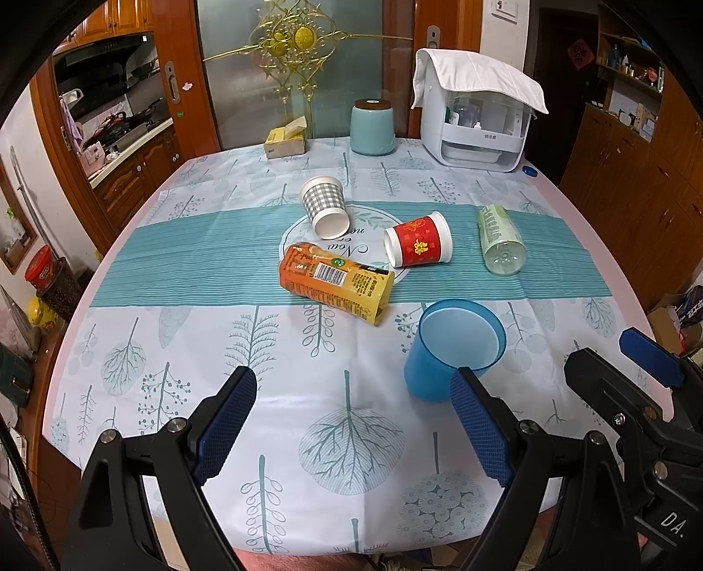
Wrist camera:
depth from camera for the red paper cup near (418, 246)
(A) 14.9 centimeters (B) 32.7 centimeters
B
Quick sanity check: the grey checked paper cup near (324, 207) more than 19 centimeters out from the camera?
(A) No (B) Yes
B
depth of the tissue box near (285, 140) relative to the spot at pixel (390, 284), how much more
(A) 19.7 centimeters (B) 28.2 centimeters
B
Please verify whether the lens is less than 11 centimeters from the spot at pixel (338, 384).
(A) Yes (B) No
B
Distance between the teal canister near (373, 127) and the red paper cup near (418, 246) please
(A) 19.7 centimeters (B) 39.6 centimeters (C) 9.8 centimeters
B
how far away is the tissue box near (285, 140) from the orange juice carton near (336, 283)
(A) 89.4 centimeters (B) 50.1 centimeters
B
